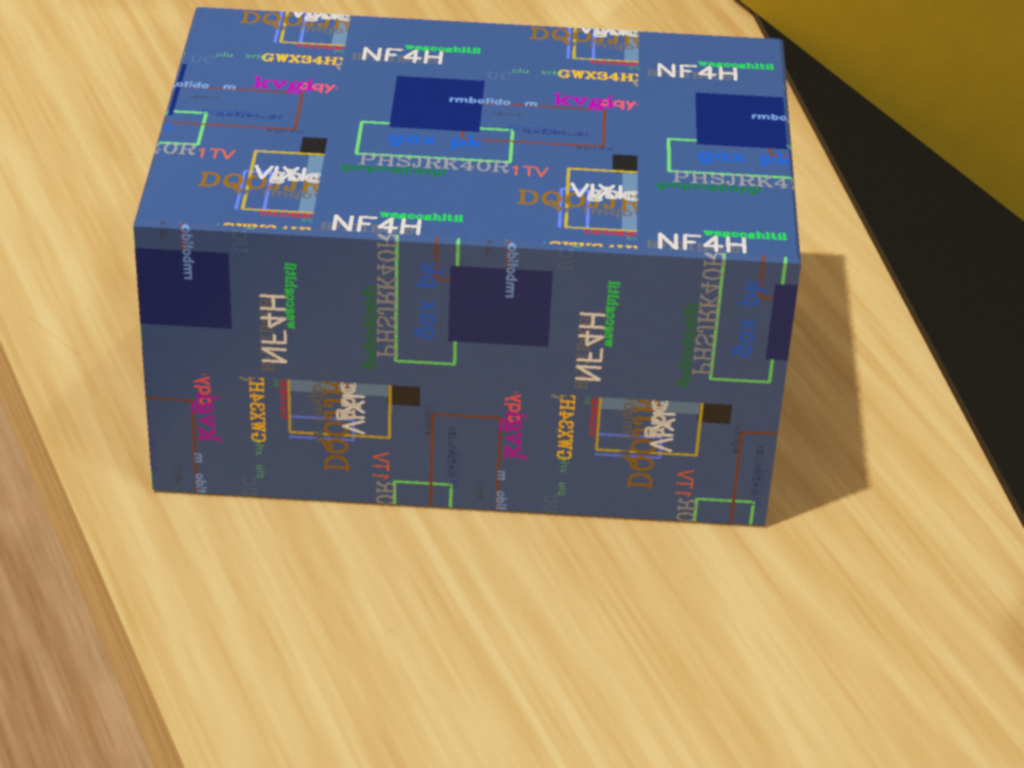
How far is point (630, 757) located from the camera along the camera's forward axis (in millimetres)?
433

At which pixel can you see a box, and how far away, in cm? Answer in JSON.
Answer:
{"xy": [469, 266], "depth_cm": 44.5}

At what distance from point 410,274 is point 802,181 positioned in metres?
0.160

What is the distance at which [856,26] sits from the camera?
0.597 m

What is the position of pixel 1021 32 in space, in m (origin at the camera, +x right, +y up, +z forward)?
(0.114, 0.078, 0.544)

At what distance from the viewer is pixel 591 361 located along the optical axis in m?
0.457

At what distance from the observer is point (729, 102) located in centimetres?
48.1

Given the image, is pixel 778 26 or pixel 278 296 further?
pixel 778 26

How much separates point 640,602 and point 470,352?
0.189ft

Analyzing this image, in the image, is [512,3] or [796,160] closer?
[796,160]

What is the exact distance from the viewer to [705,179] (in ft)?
1.509

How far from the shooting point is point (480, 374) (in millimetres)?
461

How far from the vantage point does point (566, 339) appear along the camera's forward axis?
17.89 inches

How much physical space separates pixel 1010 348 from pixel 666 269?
11.5 centimetres

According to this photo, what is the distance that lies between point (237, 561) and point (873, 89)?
0.220m

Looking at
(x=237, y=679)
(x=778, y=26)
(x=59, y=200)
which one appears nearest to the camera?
(x=237, y=679)

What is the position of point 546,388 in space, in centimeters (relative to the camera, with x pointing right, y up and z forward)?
(0.7, -0.1, 46.2)

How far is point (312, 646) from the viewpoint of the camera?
0.451 m
